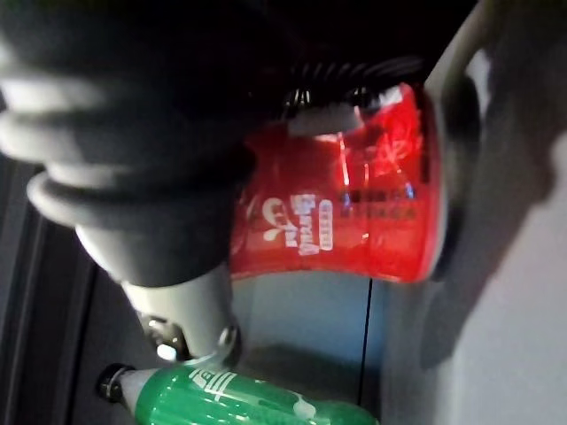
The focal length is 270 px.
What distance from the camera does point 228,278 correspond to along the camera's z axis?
0.258 ft

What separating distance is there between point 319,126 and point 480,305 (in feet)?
0.226

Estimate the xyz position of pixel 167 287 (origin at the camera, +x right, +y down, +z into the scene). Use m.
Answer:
(-0.028, 0.016, 0.068)

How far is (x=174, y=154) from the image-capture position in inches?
1.95

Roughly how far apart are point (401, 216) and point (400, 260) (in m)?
0.016

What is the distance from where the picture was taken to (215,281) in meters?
0.073

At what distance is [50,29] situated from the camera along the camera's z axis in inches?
1.44

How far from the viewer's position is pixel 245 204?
0.086 metres

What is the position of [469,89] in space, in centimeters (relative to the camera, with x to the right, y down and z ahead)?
(6.7, -4.6, 9.3)

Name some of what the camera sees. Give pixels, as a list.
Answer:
- green bottle (249, 399)
- red gum container (353, 204)

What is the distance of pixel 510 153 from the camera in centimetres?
6.5

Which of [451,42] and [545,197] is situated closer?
[545,197]

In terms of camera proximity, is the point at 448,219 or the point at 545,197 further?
the point at 448,219

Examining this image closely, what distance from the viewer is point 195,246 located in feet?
0.208

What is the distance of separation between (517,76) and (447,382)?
93 mm

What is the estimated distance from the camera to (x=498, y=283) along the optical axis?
66 millimetres

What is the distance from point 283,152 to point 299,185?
1.2 cm

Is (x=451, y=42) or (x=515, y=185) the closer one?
(x=515, y=185)
